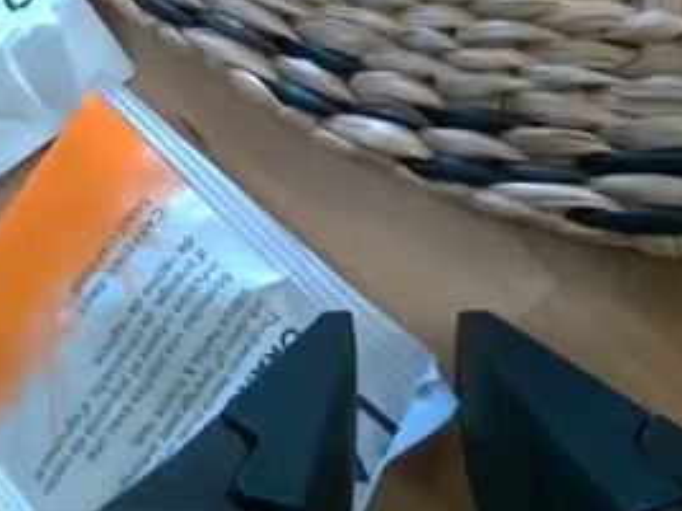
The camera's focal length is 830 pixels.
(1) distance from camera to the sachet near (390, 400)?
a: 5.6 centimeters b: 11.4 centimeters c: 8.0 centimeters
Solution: b
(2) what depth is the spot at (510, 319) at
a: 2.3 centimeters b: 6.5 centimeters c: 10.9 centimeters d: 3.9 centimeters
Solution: c
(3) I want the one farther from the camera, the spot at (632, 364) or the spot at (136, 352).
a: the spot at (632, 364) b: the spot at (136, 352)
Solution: b
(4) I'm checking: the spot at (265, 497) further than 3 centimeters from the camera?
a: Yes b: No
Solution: a
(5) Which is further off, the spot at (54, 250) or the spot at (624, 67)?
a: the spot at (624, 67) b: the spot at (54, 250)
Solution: b
